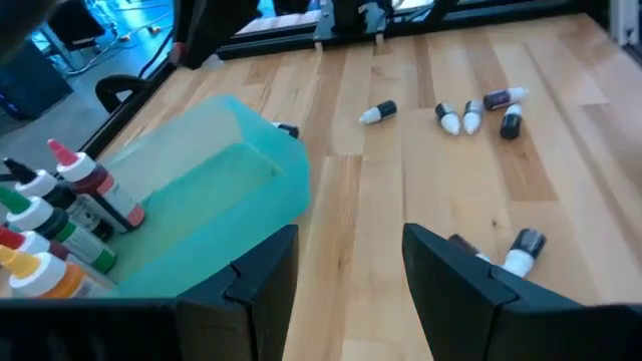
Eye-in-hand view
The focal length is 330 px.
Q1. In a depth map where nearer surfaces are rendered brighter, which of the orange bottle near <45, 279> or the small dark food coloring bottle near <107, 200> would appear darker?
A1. the small dark food coloring bottle

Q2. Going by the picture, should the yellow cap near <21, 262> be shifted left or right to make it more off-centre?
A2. left

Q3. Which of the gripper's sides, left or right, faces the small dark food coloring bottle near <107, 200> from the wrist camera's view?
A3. left

